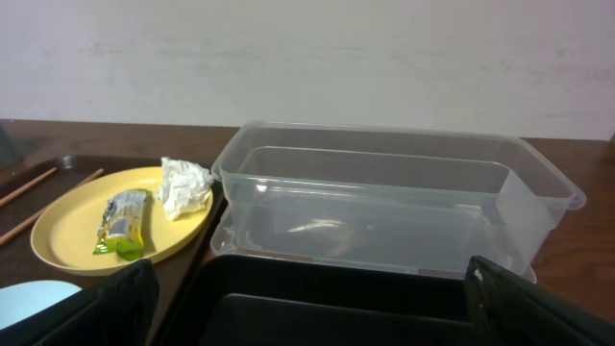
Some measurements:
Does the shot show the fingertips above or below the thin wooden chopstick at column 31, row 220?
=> below
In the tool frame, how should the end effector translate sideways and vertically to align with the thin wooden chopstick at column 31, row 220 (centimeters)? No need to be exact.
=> left: 32, down: 13
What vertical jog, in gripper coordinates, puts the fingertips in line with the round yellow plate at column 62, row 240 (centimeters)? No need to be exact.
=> down: 14
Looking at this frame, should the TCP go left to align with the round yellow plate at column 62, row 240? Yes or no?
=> yes
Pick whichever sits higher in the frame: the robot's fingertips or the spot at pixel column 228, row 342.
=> the robot's fingertips
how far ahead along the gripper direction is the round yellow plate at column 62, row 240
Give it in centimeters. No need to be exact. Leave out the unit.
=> 20
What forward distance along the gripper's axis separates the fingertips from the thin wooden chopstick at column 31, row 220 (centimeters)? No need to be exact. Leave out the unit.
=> 23
